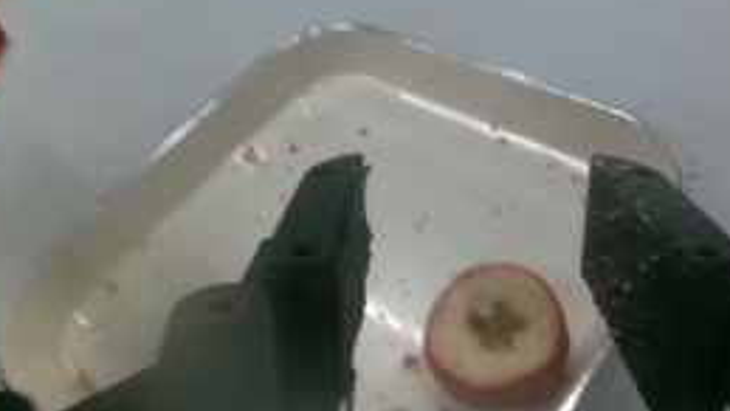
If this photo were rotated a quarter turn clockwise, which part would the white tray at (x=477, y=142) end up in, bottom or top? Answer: Bottom.
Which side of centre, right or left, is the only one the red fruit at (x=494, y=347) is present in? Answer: Right.
